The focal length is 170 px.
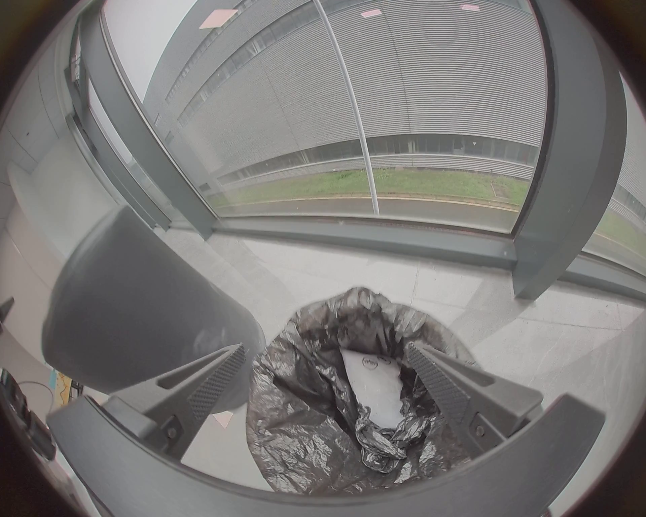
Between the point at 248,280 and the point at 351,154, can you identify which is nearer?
the point at 351,154

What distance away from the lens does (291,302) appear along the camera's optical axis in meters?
0.51

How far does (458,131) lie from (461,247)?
0.27 meters

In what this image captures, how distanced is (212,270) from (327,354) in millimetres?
790

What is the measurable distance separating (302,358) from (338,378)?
0.204 feet

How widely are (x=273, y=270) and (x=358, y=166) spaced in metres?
0.44

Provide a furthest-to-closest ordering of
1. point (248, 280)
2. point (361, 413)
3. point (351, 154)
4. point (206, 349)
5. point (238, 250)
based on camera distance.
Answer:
point (238, 250) → point (248, 280) → point (351, 154) → point (206, 349) → point (361, 413)

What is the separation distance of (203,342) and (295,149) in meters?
0.52

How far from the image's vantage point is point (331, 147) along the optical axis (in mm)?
409

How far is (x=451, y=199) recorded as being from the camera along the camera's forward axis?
0.37 m

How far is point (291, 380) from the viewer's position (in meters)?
0.16

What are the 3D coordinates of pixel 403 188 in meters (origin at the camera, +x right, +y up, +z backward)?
(0.211, 0.185, -0.414)

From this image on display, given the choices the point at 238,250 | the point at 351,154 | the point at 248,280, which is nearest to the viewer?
the point at 351,154

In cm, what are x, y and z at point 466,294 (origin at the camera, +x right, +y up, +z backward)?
(34.5, -8.4, -34.6)

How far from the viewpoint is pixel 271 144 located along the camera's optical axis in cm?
46.6

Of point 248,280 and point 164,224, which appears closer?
point 248,280

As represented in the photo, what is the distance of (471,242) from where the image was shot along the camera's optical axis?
0.37m

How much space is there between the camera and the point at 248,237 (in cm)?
82.6

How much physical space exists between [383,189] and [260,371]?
18.89 inches

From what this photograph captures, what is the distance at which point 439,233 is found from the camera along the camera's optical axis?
0.42 metres

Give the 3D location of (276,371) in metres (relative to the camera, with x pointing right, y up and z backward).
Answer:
(-0.048, -0.117, -0.161)

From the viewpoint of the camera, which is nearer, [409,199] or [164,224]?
[409,199]

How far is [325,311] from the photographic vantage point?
0.19 m
